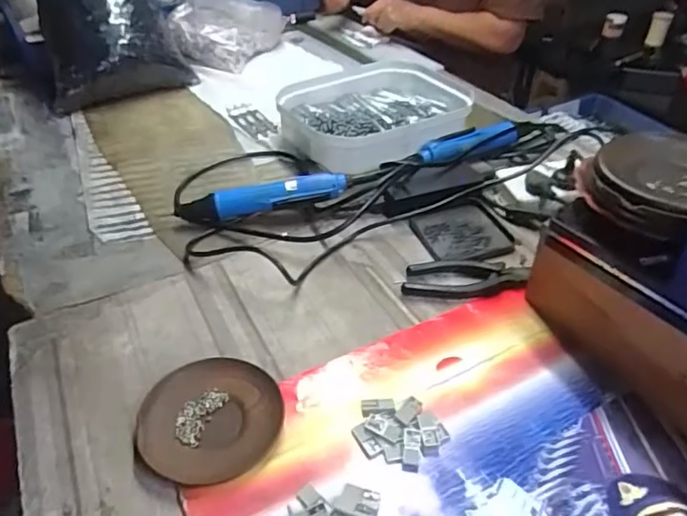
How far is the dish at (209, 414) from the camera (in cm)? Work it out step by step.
Edge pixels: (135, 420), (284, 420)
Real size ≈ 12.3 cm
Size in the image = 284 − 135 = 149 px
Focal length ≈ 540 px
Depth = focal length × real size / size in the image = 540 × 12.3 / 149 = 44.6 cm
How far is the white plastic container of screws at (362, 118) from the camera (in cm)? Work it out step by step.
Edge pixels: (284, 144), (470, 95)
Real size ≈ 30.1 cm
Size in the image = √((470 − 284)² + (144 − 95)²) = 192 px
Depth = focal length × real size / size in the image = 540 × 30.1 / 192 = 84.7 cm
